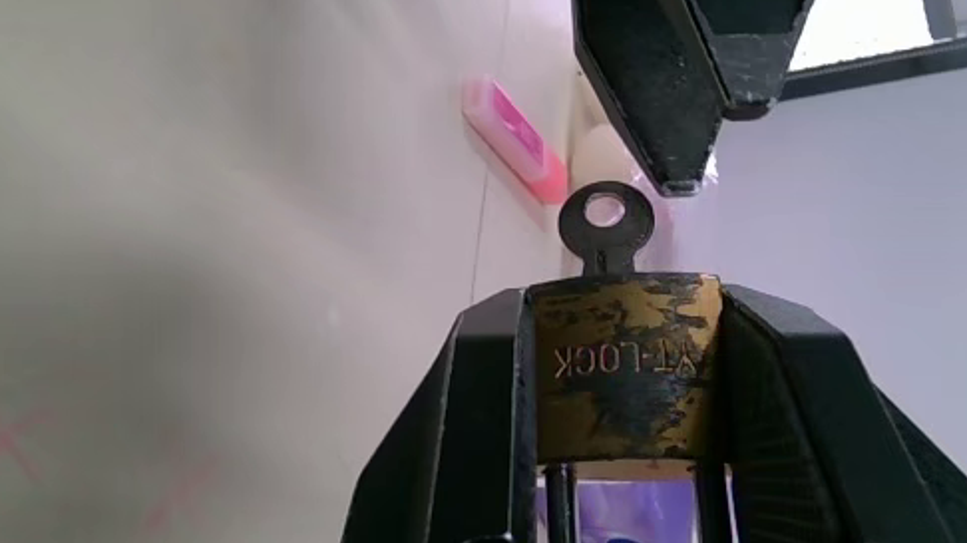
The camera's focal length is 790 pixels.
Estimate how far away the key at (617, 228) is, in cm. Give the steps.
Actual span ≈ 1.2 cm
Edge pixels: (560, 228), (653, 228)
Apparent span = 653 - 560 = 93 px
Distance from the camera = focal length * actual span / apparent span = 790 * 1.2 / 93 = 10.2 cm
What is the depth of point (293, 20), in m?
0.23
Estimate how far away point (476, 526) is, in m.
0.06
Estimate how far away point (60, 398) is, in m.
0.14
